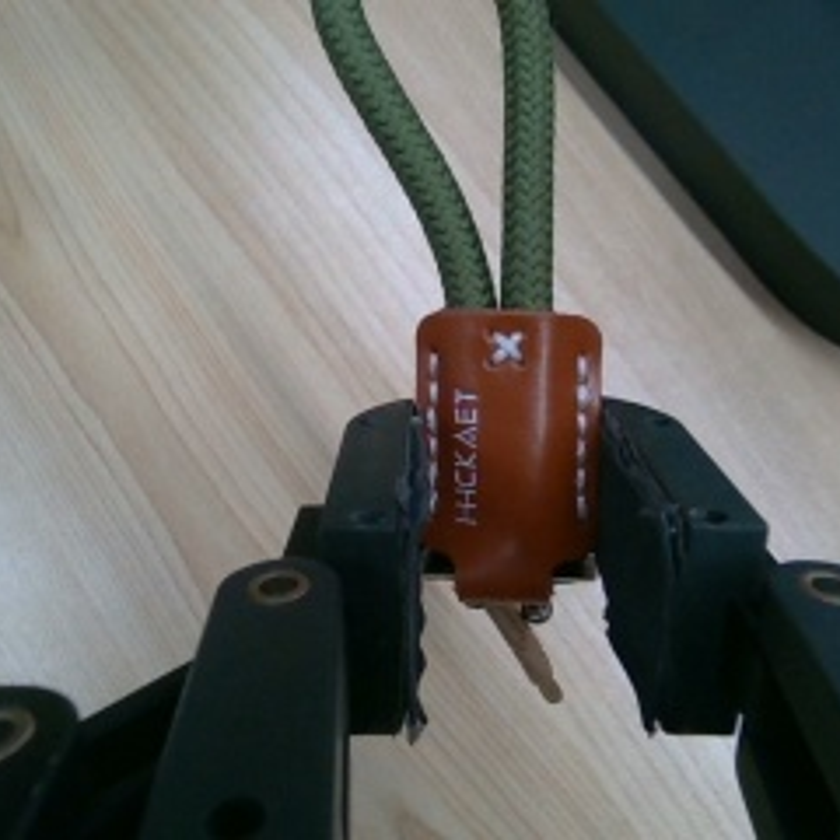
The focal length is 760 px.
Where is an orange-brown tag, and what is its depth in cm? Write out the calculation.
Position in the image: (509, 362)
Endpoints: (509, 313), (509, 600)
Span in pixels = 600 - 313 = 287 px
Physical span: about 3.6 cm
Depth = focal length * physical span / span in pixels = 760 * 3.6 / 287 = 9.5 cm
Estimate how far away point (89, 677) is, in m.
0.217
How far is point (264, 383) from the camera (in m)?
0.234
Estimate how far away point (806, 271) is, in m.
0.220
